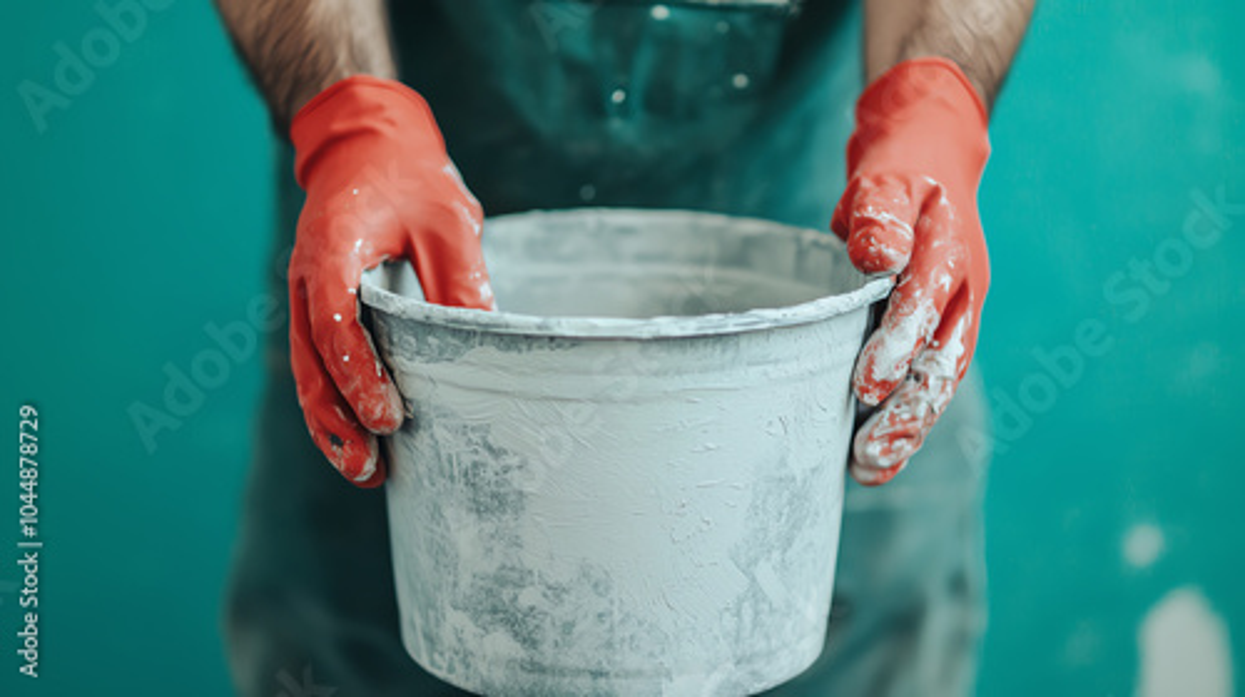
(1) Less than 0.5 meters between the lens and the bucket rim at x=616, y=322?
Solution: Nope.
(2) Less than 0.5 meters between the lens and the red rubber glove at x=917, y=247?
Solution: Nope.
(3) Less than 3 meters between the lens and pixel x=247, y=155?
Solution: Yep.
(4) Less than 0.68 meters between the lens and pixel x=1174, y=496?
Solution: Nope.
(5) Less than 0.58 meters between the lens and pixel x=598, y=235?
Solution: Nope.
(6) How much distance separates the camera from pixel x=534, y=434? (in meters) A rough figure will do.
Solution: 0.89
